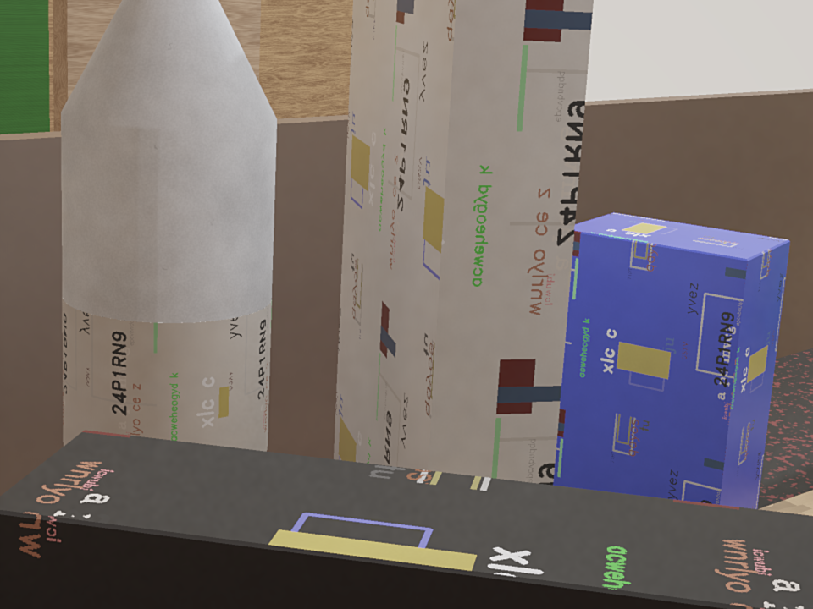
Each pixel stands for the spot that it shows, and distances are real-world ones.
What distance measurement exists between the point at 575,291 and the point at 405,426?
0.139 metres

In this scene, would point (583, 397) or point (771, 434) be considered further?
point (771, 434)

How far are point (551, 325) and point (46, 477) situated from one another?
0.263 metres

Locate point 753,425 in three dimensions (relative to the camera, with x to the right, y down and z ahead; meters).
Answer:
(0.174, 0.061, 0.707)

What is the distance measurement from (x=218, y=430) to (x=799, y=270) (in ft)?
3.099

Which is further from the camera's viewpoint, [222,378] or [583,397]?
[583,397]

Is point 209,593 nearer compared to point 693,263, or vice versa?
point 209,593

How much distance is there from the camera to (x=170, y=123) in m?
0.543

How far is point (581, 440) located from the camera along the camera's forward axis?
716mm

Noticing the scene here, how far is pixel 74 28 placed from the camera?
1.937 m

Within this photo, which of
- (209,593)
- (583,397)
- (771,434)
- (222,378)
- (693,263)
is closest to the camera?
(209,593)

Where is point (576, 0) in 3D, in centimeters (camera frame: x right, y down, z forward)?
(6.5, -11.6, 53.8)

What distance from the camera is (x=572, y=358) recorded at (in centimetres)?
71.1

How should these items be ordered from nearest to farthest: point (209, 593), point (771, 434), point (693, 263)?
point (209, 593) → point (693, 263) → point (771, 434)

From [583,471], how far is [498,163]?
0.749 feet

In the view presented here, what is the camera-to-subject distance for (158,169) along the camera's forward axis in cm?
54.6

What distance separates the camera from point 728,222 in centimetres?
129.0

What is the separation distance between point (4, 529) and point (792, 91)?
3.691ft

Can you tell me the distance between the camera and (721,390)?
671 mm

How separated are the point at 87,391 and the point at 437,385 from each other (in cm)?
14.3

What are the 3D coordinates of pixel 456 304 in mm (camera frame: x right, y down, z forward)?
(20, 0, 558)

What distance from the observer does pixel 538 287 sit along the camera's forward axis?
22.21 inches

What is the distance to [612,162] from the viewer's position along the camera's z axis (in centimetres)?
115.0
